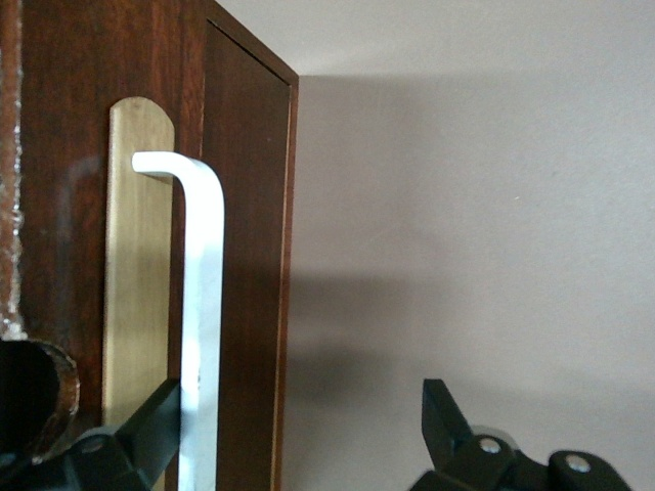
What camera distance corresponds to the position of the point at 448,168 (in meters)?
0.250

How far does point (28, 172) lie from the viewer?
0.383ft

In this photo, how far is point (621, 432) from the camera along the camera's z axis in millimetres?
216

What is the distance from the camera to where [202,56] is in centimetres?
18.4

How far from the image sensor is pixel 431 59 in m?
0.254

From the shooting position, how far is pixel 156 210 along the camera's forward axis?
15.7cm

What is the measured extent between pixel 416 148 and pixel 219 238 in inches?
6.46

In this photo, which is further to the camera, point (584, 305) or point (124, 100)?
point (584, 305)

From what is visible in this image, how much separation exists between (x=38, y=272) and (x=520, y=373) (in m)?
0.243

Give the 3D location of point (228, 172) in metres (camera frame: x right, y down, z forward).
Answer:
(-0.056, -0.043, 0.218)

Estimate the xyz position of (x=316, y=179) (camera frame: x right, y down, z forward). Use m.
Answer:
(-0.010, -0.051, 0.285)

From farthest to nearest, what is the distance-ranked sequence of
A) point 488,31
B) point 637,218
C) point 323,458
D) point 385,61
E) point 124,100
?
point 323,458, point 385,61, point 488,31, point 637,218, point 124,100

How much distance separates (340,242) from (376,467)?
157mm

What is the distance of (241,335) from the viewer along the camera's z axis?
0.237 m

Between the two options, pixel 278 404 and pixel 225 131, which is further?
pixel 278 404

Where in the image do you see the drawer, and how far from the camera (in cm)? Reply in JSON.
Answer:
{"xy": [247, 257], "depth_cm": 23.9}

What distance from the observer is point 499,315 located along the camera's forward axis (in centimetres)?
24.0

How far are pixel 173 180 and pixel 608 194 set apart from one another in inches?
8.88

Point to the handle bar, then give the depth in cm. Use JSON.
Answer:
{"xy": [202, 308], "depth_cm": 13.4}
